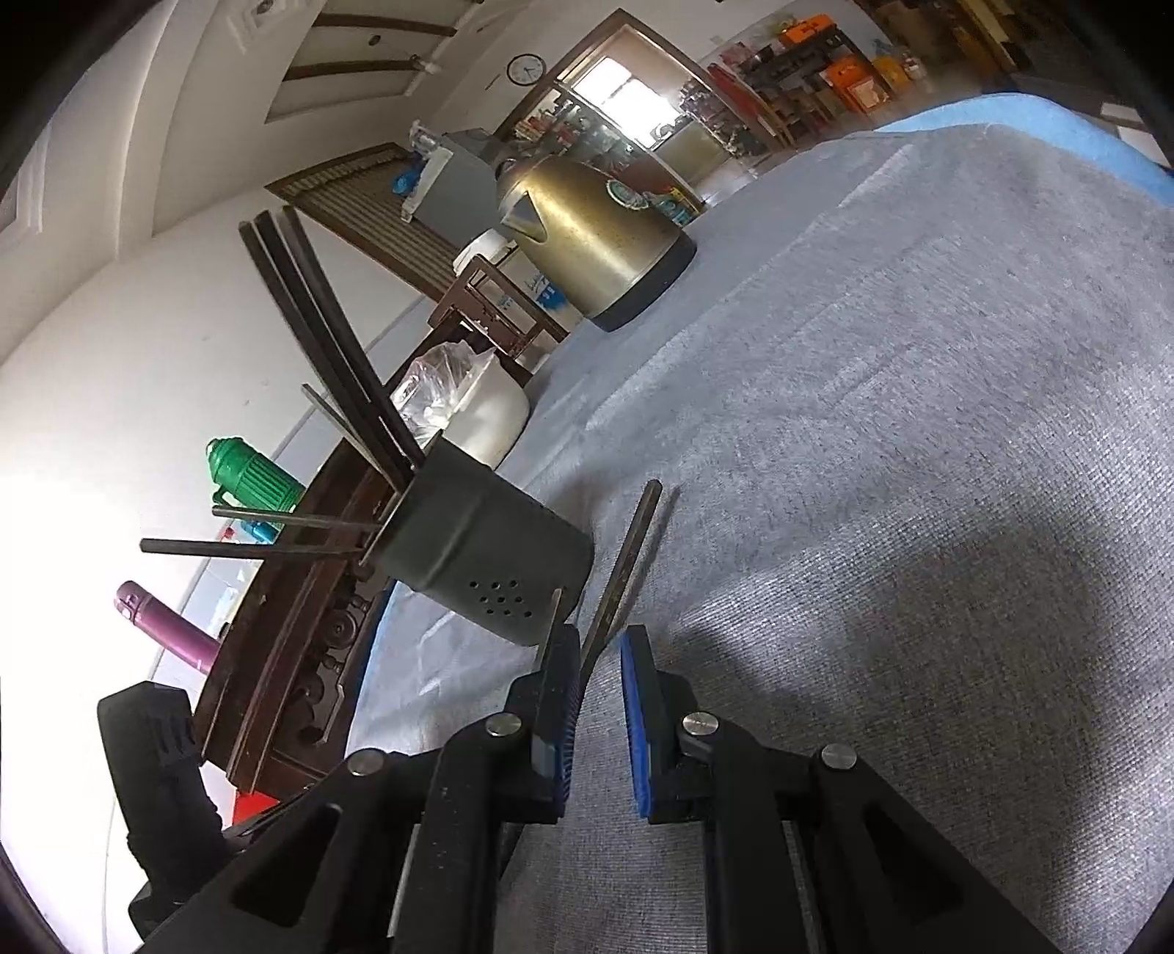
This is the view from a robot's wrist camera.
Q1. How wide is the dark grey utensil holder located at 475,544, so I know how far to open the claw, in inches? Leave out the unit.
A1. 2.8

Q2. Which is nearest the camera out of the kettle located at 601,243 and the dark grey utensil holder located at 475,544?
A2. dark grey utensil holder

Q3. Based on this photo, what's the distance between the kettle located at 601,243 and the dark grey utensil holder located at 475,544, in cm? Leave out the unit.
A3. 35.4

